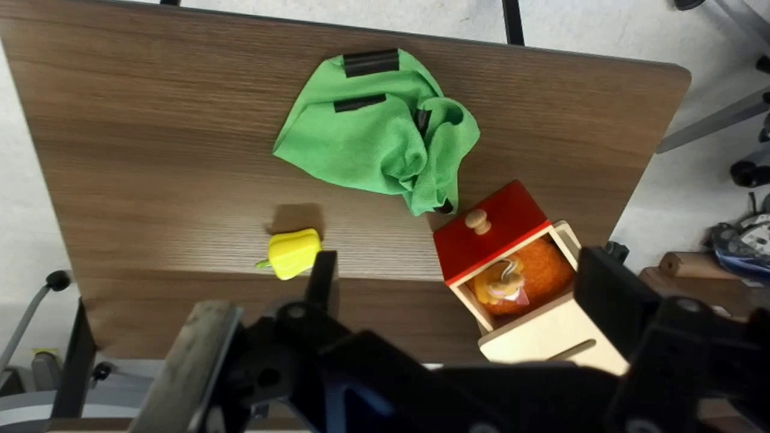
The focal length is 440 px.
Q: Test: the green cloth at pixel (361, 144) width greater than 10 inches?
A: no
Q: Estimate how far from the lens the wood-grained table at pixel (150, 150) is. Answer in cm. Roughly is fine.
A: It's 44 centimetres away.
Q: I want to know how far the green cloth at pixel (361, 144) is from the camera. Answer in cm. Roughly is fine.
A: That's 43 centimetres.
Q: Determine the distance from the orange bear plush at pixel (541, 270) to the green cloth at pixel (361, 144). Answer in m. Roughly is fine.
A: About 0.23 metres apart.
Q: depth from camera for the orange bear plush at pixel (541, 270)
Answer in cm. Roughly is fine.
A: Looks like 46 centimetres.
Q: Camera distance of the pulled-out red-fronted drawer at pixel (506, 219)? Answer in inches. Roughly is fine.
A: Depth: 18 inches.
